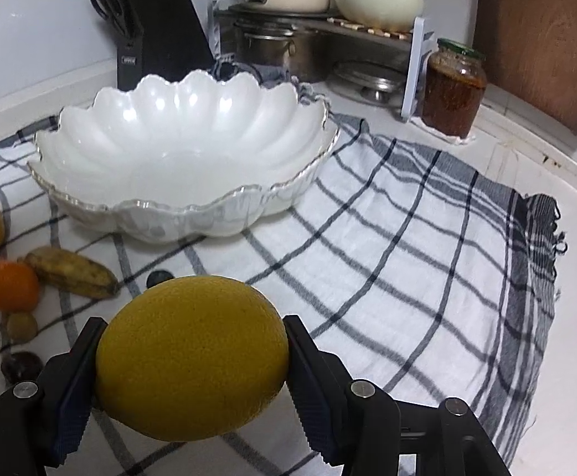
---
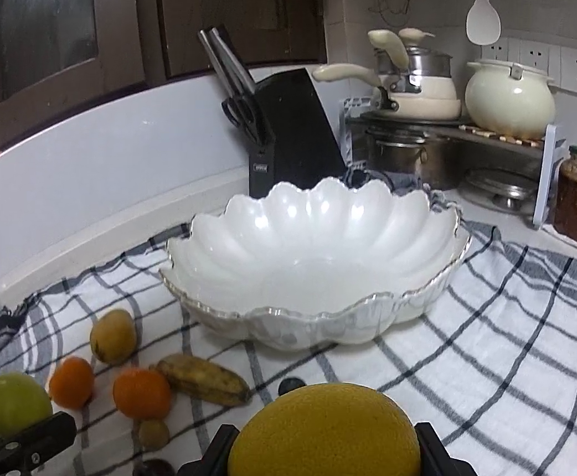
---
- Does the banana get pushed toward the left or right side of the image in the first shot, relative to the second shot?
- Left
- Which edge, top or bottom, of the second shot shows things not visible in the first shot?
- Top
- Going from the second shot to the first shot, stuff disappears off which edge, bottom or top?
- Top
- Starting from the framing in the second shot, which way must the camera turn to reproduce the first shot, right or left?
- Right
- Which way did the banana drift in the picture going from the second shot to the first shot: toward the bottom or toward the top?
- Toward the top
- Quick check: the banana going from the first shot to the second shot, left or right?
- Right
